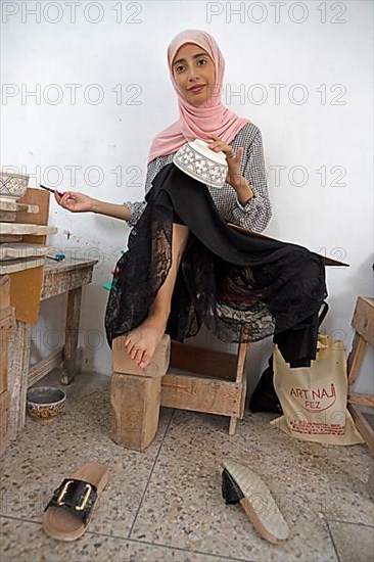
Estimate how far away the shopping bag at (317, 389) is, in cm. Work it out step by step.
Edges: (320, 334), (320, 444)
True span across the view ≈ 29.8 cm
Apparent span = 444 - 334 = 110 px
Focal length ≈ 400 px
Depth = focal length · true span / apparent span = 400 · 29.8 / 110 = 108.4 cm
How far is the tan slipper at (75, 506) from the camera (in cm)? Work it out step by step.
Edges: (91, 461), (56, 539)
True span across the view ≈ 14.4 cm
Apparent span = √((91 - 56)² + (539 - 461)²) = 85 px
Depth = focal length · true span / apparent span = 400 · 14.4 / 85 = 67.8 cm
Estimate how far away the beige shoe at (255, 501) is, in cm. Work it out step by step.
Edges: (222, 468), (289, 534)
True span across the view ≈ 17.3 cm
Apparent span = √((289 - 222)² + (534 - 468)²) = 94 px
Depth = focal length · true span / apparent span = 400 · 17.3 / 94 = 73.6 cm
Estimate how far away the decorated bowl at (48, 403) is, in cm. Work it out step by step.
Edges: (26, 402), (65, 402)
True span across the view ≈ 10.1 cm
Apparent span = 65 - 26 = 39 px
Depth = focal length · true span / apparent span = 400 · 10.1 / 39 = 103.6 cm
